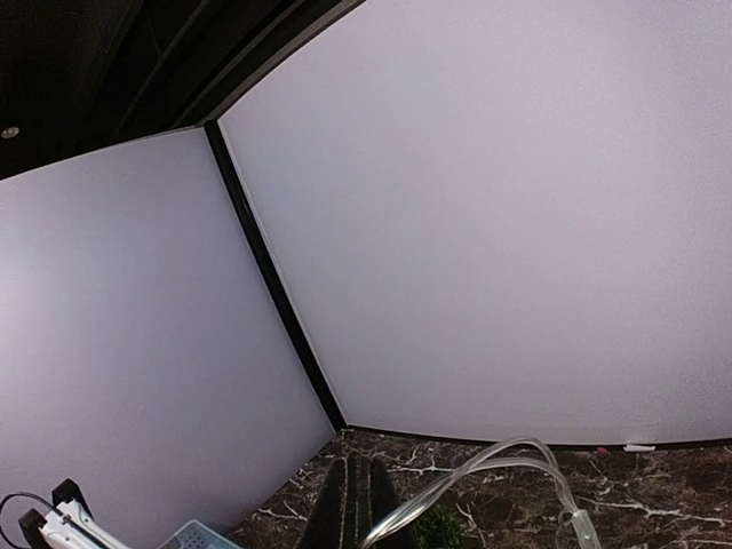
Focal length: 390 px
farther one between the point at (512, 55) and the point at (452, 170): the point at (452, 170)
range delta the point at (169, 87) minus the point at (238, 426): 222cm
the point at (277, 217) distance from viewpoint: 96cm
range the point at (610, 367) to the point at (169, 87): 388cm
